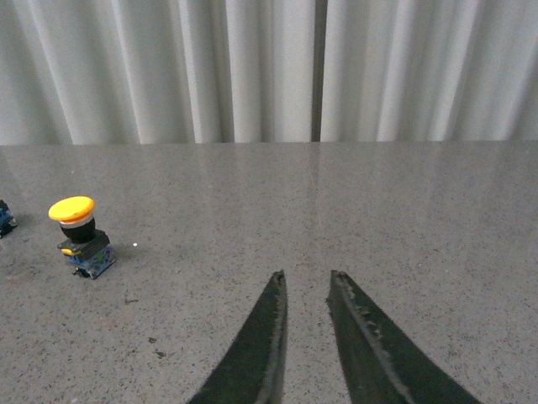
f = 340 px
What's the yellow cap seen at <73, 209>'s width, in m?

0.037

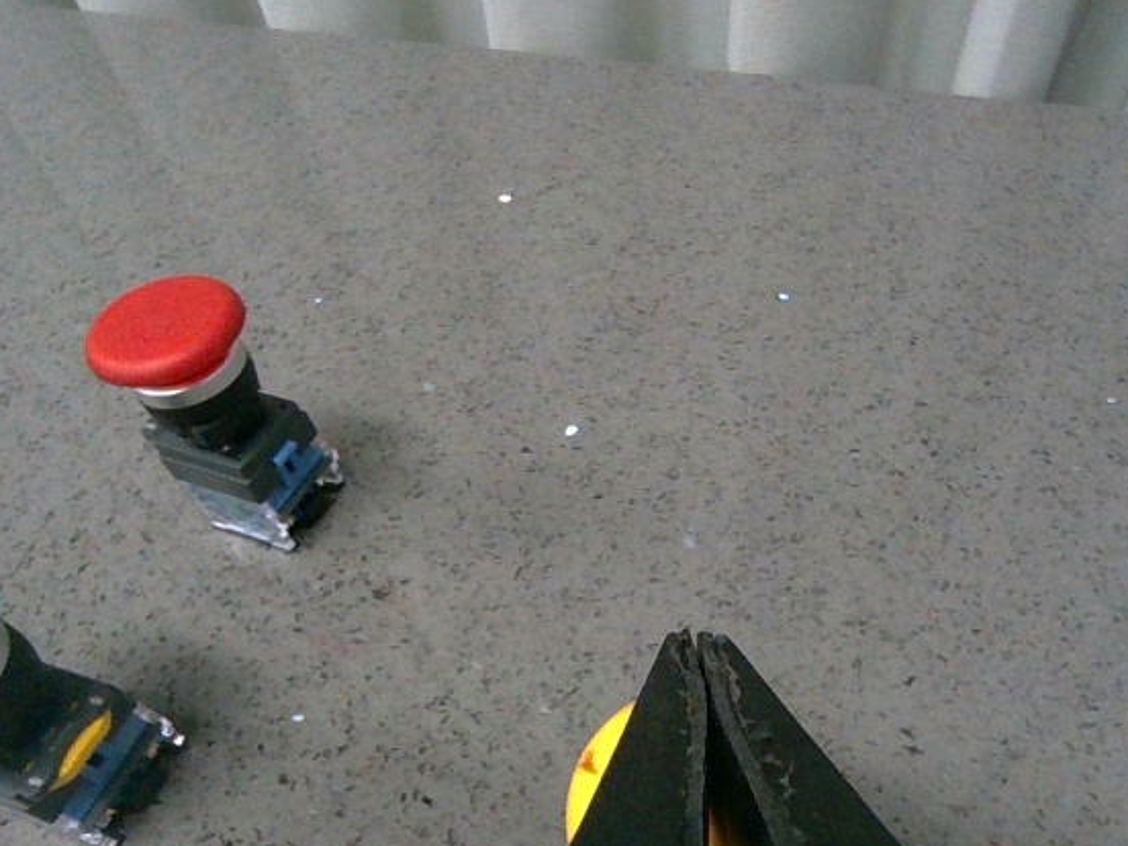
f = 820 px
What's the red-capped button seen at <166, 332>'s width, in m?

0.036

